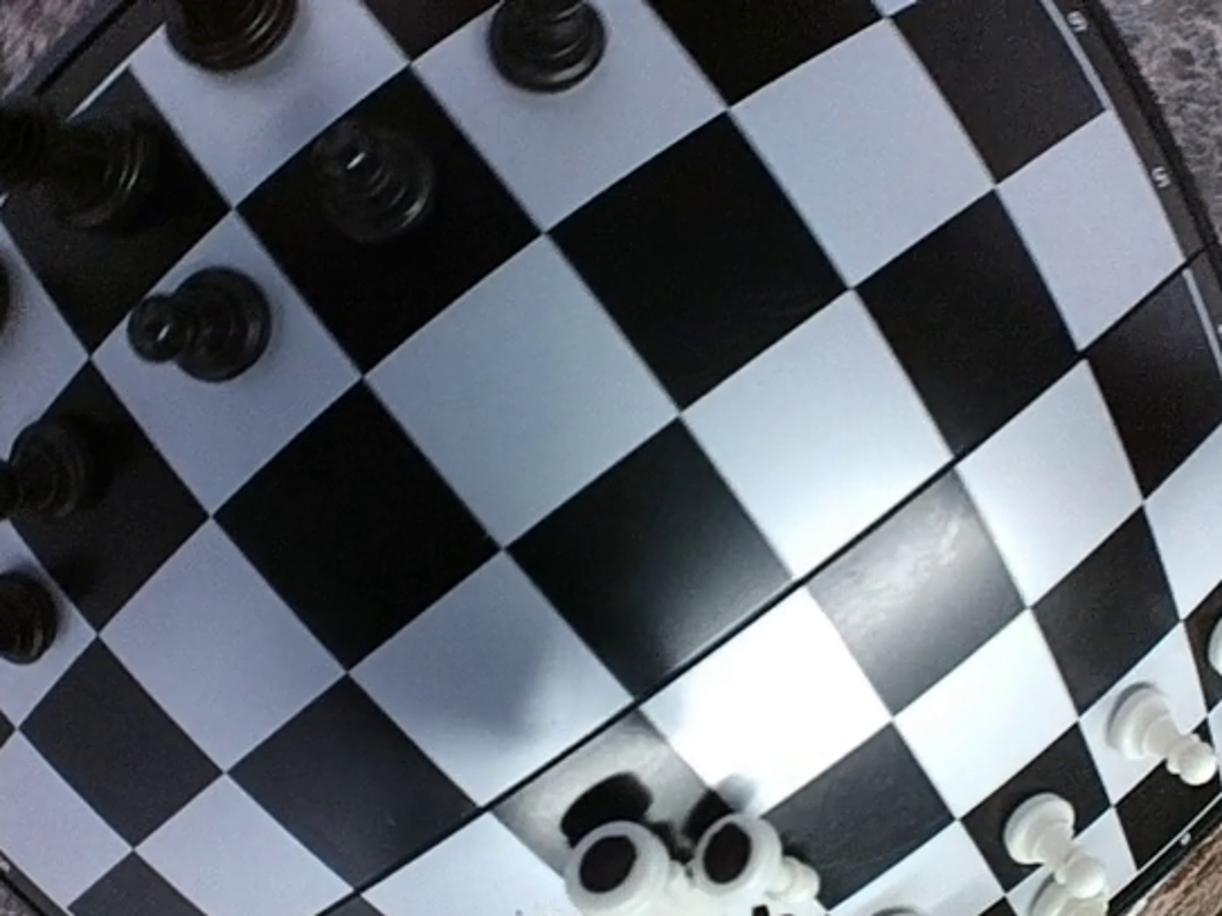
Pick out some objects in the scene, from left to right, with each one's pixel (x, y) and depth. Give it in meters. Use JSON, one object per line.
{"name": "black chess piece", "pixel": [217, 322], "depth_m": 0.086}
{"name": "black chess piece", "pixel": [376, 185], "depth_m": 0.078}
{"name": "black chess piece", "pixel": [538, 46], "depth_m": 0.083}
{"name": "white chess piece", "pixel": [741, 863], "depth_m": 0.117}
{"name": "white chess piece", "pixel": [1043, 829], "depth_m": 0.133}
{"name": "white chess piece", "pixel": [1142, 725], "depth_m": 0.131}

